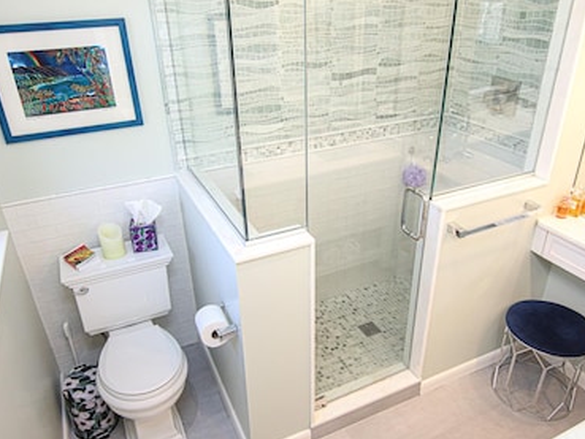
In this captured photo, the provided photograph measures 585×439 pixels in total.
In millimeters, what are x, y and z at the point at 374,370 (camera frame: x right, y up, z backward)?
(450, -823, -2601)

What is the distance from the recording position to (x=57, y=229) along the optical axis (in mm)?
2385

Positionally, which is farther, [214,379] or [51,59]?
[214,379]

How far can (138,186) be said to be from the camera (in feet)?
8.11

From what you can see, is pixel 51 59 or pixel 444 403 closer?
pixel 51 59

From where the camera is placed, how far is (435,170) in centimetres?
220

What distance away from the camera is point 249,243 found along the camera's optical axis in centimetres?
180

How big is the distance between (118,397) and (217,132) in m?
1.24

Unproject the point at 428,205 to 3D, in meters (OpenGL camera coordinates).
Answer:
(0.61, 0.06, -2.16)

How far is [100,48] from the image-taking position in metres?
2.16

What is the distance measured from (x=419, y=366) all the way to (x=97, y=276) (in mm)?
1690

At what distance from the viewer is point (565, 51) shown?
2.08 m

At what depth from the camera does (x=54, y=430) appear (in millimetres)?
2191

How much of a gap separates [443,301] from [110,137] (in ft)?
5.92

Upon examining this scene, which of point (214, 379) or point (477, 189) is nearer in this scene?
point (477, 189)

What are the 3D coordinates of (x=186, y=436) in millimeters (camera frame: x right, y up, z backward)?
(-532, -1091, -2391)

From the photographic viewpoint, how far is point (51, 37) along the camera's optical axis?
2.07 metres

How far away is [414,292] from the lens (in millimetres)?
2407

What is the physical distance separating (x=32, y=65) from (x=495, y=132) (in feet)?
7.00

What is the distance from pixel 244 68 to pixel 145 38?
70 centimetres

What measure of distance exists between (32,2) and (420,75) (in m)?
1.94
